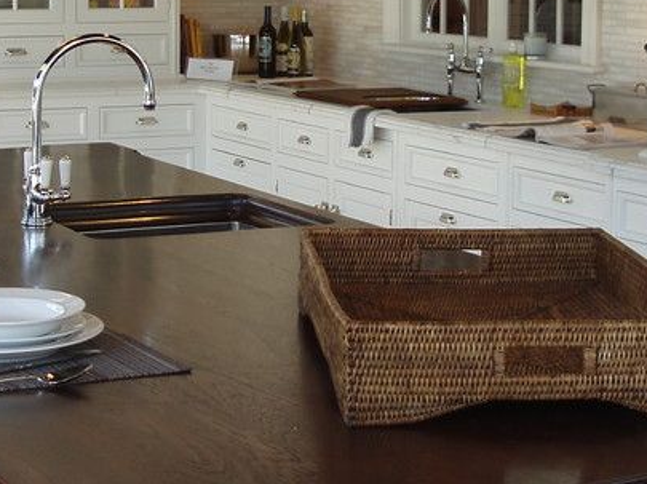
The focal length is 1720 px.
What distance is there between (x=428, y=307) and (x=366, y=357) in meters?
0.41

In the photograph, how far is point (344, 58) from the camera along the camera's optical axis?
24.9ft

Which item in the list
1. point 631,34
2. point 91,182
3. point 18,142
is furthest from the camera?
point 18,142

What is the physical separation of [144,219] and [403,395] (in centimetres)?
210

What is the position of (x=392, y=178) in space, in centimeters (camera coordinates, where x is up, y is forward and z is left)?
(22, 601, -24)

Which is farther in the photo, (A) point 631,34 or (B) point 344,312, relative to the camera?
(A) point 631,34

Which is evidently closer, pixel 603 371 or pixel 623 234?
pixel 603 371

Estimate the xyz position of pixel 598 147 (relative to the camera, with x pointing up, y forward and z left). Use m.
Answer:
(0.28, 5.15, -0.82)

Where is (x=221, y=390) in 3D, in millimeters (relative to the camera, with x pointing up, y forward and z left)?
(-191, 2222, 131)

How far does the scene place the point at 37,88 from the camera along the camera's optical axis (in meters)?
3.62

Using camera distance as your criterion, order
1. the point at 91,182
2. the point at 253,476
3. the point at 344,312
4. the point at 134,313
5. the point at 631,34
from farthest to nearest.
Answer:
the point at 631,34
the point at 91,182
the point at 134,313
the point at 344,312
the point at 253,476

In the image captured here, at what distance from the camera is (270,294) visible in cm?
285

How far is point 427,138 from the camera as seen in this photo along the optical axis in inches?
228

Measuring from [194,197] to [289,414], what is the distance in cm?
202

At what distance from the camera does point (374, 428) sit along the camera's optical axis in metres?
2.00

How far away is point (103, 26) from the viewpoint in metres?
7.33

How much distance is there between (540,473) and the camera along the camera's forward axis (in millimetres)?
1829

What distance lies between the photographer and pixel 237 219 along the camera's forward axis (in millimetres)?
4049

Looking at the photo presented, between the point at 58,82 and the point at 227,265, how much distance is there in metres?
4.21

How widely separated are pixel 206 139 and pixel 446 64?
1187 millimetres

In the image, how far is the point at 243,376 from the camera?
2.29 metres

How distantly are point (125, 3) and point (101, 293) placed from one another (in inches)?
183

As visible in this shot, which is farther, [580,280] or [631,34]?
[631,34]
